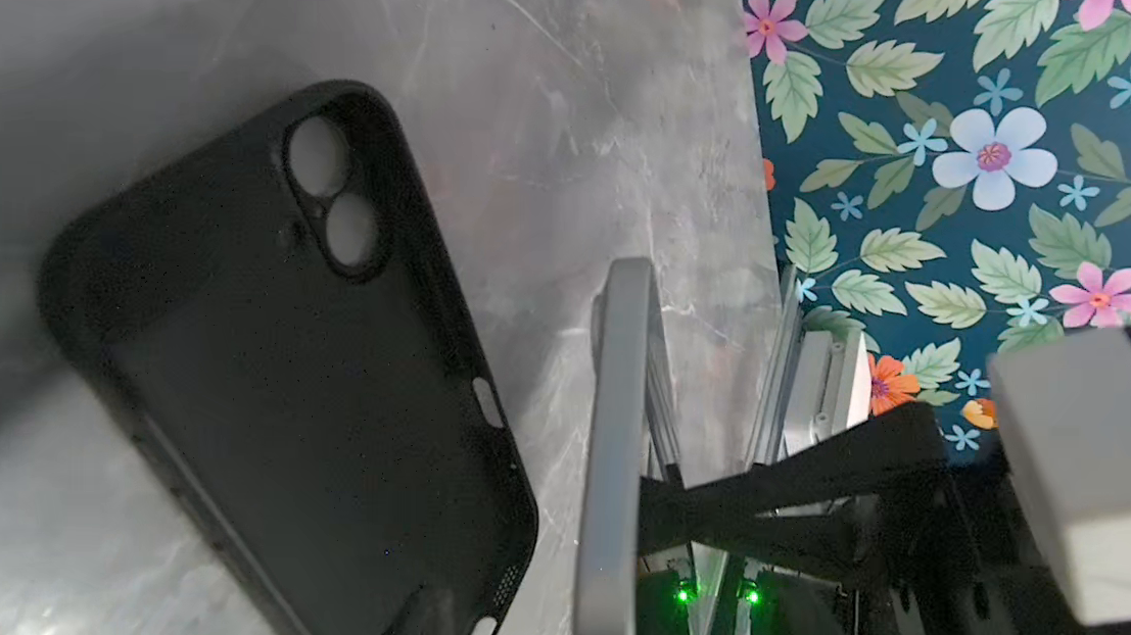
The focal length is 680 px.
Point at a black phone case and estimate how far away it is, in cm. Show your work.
Position in the image: (311, 372)
Endpoints: (168, 488), (470, 316)
Size in pixels = √((470 − 168)² + (488 − 316)²) = 348 px
Physical size ≈ 7.9 cm
Distance from the camera = focal length × physical size / size in pixels = 680 × 7.9 / 348 = 15.4 cm
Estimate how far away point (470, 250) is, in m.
0.202
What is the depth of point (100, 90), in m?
0.112
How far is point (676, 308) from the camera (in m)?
0.363
